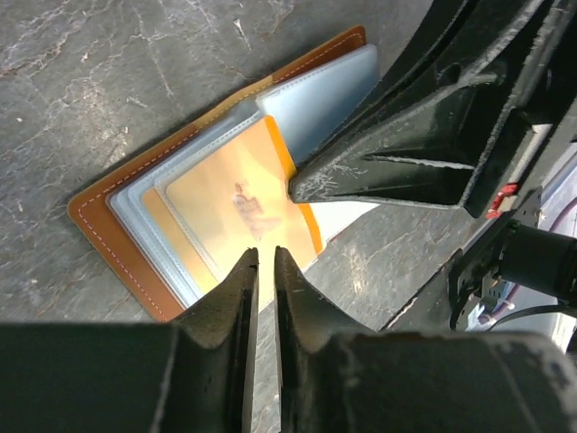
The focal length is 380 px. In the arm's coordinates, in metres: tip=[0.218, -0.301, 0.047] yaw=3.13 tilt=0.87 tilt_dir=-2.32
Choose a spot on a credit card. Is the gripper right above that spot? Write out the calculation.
Credit card: pixel (230, 198)
Spot straight below the gripper: (230, 242)
Gap right in the picture ≈ 0.001 m
Gap up in the picture ≈ 0.020 m
Picture right, in the arm's axes = (cos(yaw), sin(yaw)) = (cos(3.13), sin(3.13)) = (-1.000, 0.012)
Picture up, in the arm's axes = (-sin(yaw), cos(yaw)) = (-0.012, -1.000)
Move = gap right × picture right + gap up × picture up = 0.001 × (-1.000, 0.012) + 0.020 × (-0.012, -1.000) = (-0.001, -0.020) m
Target = tip + move = (0.218, -0.301) + (-0.001, -0.020) = (0.217, -0.321) m
Length of the move = √((-0.001)² + (-0.020)²) = 0.02002 m
Lined up (within 0.02 m)? 0.02002 ≥ 0.02, so no
